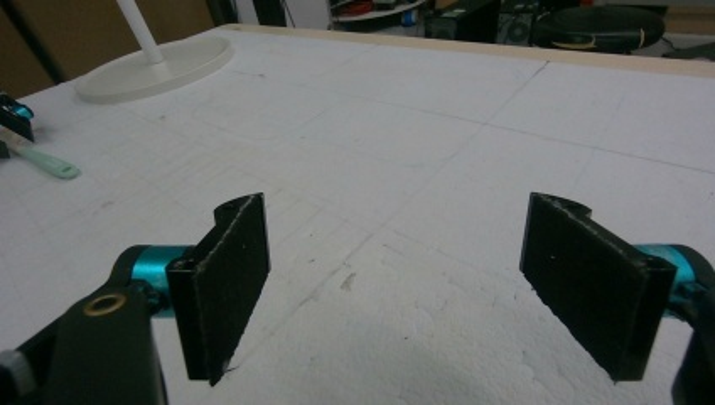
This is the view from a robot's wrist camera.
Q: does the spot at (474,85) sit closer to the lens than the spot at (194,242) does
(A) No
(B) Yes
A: (A)
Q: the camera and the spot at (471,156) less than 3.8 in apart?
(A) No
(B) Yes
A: (A)
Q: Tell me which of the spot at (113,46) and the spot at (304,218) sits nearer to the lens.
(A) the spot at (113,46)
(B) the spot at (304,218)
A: (B)
